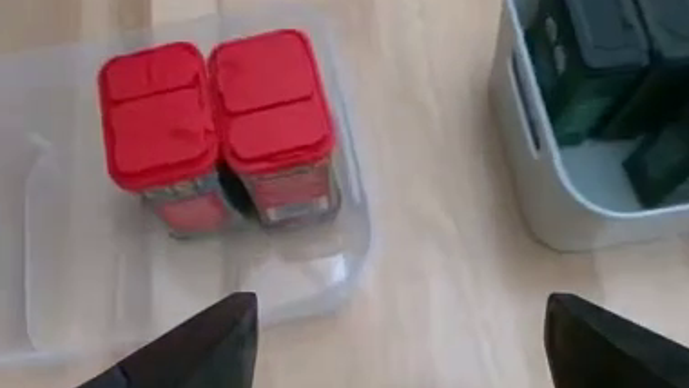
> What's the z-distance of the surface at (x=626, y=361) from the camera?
Approximately 7.8 centimetres
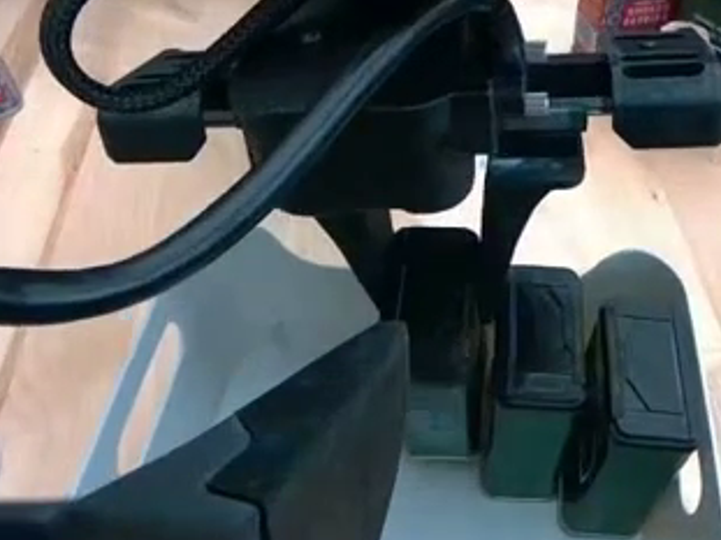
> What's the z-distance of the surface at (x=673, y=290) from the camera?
Approximately 26.0 centimetres
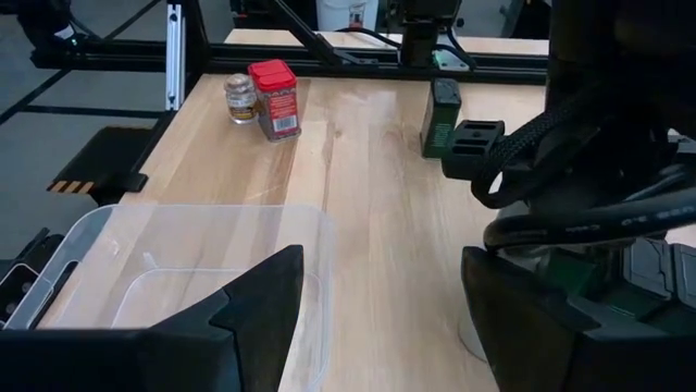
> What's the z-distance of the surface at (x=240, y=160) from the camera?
Approximately 44.0 centimetres
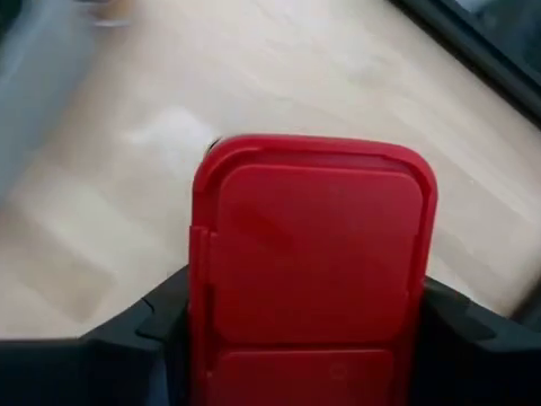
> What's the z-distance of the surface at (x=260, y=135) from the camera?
Approximately 6.8 centimetres
